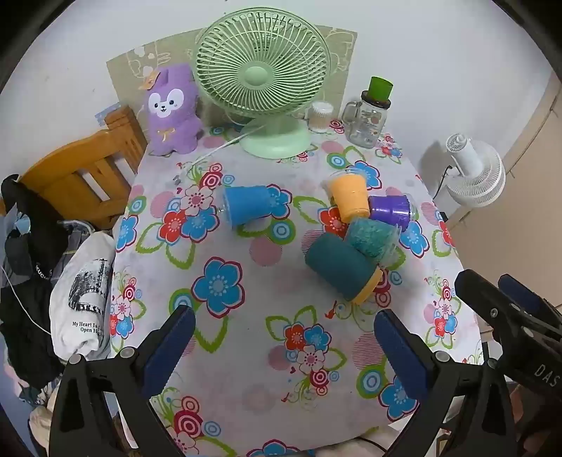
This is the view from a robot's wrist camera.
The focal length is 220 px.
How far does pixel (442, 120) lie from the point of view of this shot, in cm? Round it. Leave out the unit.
54
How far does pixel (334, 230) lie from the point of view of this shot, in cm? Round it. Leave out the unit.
37
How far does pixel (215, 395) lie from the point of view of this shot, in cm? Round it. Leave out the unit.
25
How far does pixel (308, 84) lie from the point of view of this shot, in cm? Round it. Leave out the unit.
26
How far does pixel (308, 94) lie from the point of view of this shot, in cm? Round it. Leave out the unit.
29
